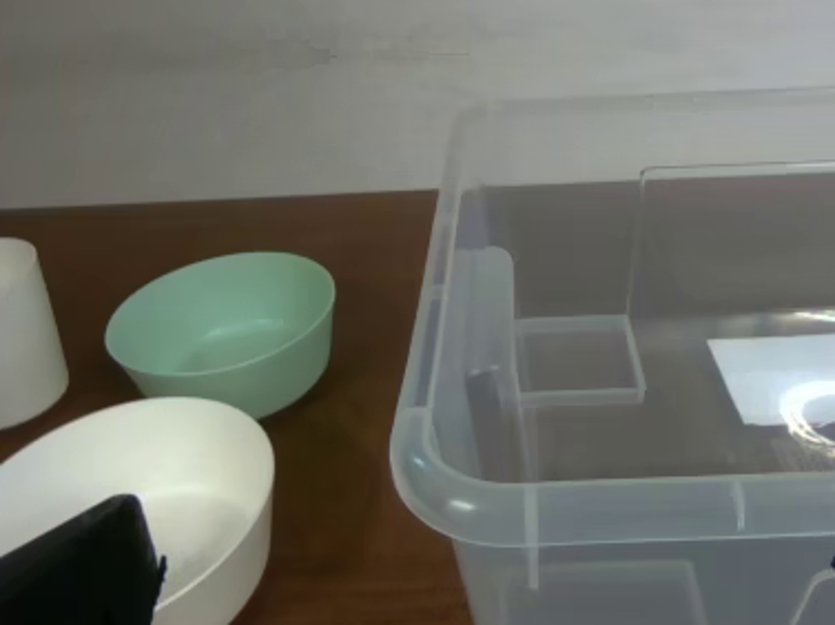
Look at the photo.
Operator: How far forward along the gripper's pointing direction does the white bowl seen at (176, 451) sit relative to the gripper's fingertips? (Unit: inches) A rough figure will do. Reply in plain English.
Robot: Around 7 inches to go.
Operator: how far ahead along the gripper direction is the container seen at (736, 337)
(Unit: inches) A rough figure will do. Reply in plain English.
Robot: The container seen at (736, 337) is 11 inches ahead.
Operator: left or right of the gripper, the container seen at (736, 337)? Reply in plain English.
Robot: I'd say right.
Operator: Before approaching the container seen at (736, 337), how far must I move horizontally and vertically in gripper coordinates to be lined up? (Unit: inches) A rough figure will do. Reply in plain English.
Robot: In the gripper's own frame, pointing the fingers straight at the container seen at (736, 337) calls for a shift of 5 inches to the right and 6 inches down.
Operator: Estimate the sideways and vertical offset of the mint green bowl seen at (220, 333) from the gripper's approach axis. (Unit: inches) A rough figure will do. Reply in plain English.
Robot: In the gripper's frame, pointing the fingers straight at the mint green bowl seen at (220, 333) calls for a shift of 7 inches to the left and 6 inches down.
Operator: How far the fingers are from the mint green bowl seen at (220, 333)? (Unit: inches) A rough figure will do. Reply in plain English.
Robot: The mint green bowl seen at (220, 333) is 15 inches away.
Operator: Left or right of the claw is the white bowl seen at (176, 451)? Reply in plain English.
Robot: Should be left.
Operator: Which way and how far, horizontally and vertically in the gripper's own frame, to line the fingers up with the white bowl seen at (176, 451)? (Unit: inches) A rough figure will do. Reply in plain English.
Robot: To center the white bowl seen at (176, 451) on the tool axis, the gripper moves 6 inches to the left and 5 inches down.
